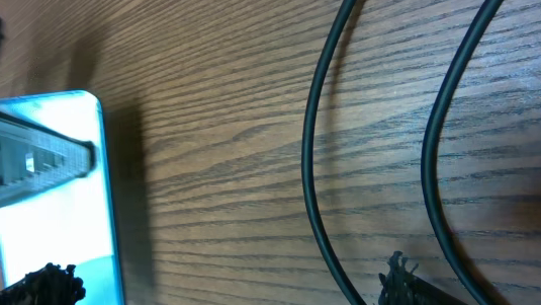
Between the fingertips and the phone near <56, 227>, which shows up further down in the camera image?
The fingertips.

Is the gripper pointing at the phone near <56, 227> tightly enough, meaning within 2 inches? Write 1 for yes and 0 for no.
0

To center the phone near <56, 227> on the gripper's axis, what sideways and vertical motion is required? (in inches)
Left by 4.2 inches / down by 1.9 inches.

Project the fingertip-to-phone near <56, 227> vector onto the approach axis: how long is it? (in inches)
3.7 inches.

